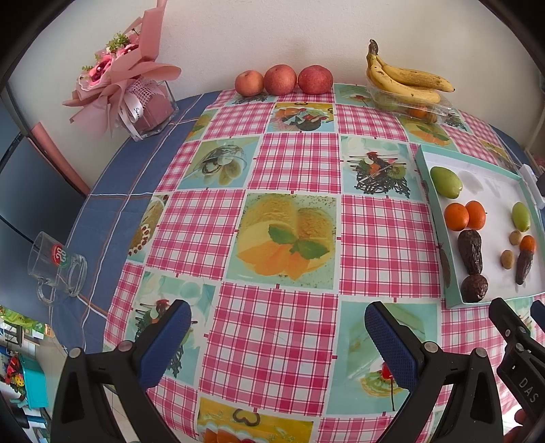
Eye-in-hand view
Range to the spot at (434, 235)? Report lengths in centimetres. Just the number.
20.1

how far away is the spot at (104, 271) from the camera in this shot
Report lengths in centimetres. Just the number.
24.8

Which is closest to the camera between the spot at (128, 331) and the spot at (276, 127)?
spot at (128, 331)

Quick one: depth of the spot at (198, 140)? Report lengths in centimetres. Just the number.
34.4

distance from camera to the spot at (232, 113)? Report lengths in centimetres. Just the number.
36.4

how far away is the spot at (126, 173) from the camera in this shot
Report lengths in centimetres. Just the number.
35.5

